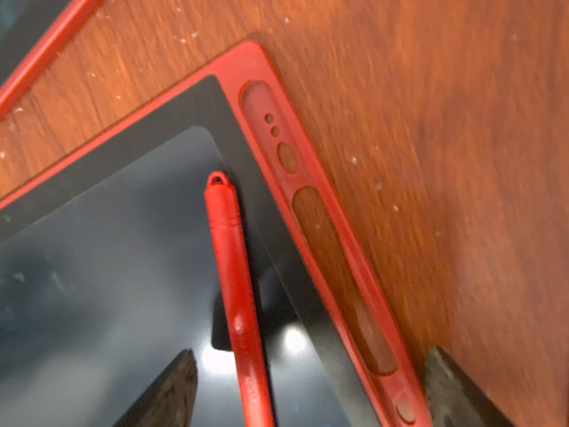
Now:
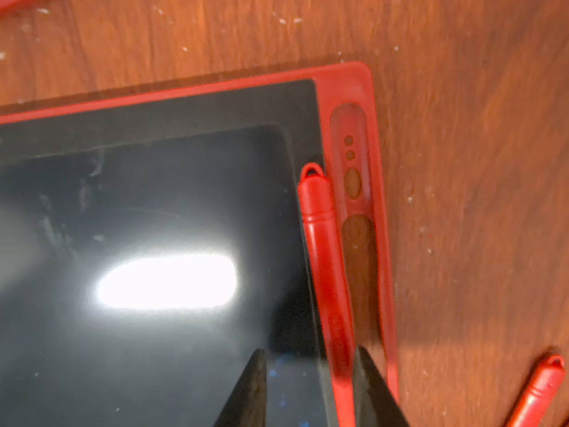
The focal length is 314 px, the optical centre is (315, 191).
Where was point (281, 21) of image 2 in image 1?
[182, 40]
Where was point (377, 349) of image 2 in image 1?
[377, 331]
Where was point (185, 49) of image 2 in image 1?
[119, 96]
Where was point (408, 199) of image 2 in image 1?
[353, 160]
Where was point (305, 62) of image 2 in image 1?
[207, 63]
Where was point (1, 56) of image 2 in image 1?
[2, 154]
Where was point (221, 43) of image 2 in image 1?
[143, 80]
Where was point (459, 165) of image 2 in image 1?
[392, 106]
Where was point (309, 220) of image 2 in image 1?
moved
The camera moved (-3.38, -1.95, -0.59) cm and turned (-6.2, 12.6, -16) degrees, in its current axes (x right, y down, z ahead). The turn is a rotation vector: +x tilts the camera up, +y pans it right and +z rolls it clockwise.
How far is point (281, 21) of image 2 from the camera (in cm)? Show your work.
Same point in image 1: (182, 40)
Lens distortion: small, but non-square pixels can throw off triangulation
Depth by eye ≈ 8.2 cm
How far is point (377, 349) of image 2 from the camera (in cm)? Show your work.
Same point in image 1: (377, 331)
Lens distortion: small, but non-square pixels can throw off triangulation
Depth by eye ≈ 10.6 cm
